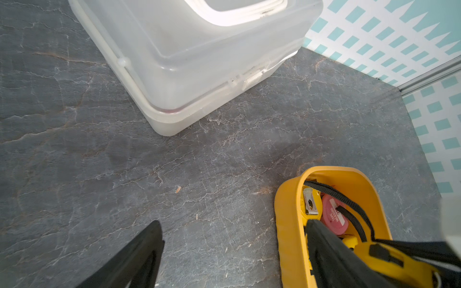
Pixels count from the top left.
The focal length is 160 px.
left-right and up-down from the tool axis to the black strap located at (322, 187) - right 138 millimeters / down 85 millimeters
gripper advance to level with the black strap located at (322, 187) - 128 millimeters
